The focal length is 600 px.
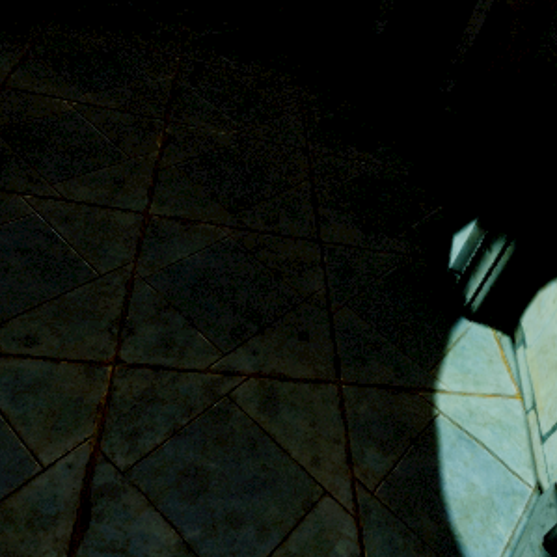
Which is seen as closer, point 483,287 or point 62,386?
point 62,386

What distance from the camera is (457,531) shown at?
2.36 metres

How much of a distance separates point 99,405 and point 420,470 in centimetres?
128

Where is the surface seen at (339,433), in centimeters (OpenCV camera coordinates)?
(27, 61, 254)

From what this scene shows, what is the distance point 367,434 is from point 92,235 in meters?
1.58

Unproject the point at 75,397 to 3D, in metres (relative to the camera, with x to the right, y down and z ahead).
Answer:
(-0.72, 0.41, 2.40)

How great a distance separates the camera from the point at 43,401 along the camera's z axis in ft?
7.76

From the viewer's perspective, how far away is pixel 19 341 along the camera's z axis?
8.24ft

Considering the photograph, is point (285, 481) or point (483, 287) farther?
point (483, 287)

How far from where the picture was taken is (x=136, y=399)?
2451 mm

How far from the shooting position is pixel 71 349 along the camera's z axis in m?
2.54

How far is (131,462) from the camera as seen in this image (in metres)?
2.28

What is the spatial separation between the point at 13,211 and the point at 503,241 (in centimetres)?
237

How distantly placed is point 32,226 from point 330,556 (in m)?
1.93

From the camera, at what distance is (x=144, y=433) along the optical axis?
2.36 metres

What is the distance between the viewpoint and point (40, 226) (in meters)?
2.96

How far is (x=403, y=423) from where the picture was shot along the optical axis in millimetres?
2645

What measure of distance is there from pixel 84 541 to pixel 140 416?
45cm

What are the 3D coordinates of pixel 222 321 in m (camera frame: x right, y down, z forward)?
(-0.23, 0.17, 2.81)

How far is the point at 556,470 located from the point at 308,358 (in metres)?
1.14
